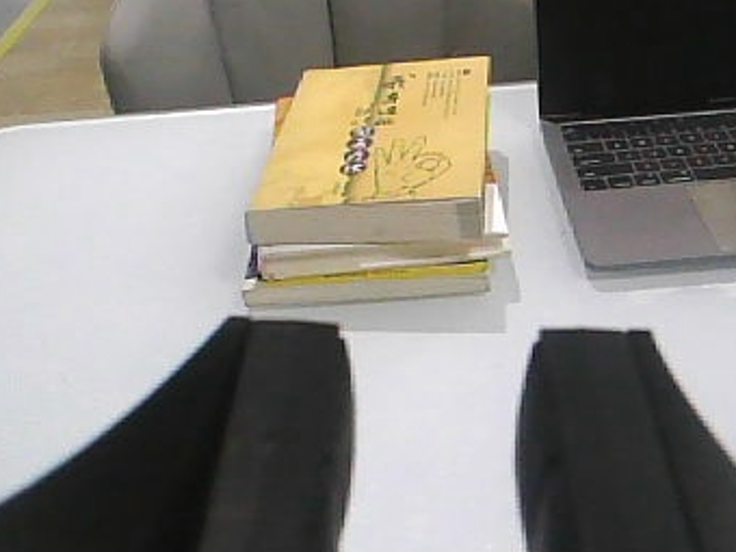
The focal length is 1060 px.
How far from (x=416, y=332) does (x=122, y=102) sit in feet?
1.787

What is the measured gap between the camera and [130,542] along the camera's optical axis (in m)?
0.079

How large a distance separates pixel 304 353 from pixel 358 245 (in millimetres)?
542

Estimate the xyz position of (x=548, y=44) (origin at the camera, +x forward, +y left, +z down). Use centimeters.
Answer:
(79.7, -13.9, -17.8)

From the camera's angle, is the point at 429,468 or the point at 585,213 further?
the point at 585,213

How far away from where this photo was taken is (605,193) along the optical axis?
2.375 feet

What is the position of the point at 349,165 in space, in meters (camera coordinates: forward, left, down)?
(0.675, 0.012, -0.070)

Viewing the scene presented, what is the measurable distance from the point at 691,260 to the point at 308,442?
1.952ft

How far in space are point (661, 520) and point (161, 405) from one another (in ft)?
0.146

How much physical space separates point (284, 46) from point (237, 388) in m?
1.085

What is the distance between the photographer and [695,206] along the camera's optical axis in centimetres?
70.0

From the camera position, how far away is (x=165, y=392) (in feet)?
0.331

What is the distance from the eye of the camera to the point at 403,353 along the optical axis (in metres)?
0.620

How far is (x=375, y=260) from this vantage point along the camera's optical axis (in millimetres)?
655

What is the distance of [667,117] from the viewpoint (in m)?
0.807

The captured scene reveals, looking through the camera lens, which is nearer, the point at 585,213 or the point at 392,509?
the point at 392,509

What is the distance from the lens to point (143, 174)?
828mm

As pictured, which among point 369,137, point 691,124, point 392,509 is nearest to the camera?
point 392,509

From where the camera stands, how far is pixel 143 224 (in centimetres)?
76.7

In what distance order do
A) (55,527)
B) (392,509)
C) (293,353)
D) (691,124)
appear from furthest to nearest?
(691,124)
(392,509)
(293,353)
(55,527)

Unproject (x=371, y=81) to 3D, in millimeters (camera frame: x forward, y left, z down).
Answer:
(781, -2, -145)

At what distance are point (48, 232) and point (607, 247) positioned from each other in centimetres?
38.9

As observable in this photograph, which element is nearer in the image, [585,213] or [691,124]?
[585,213]
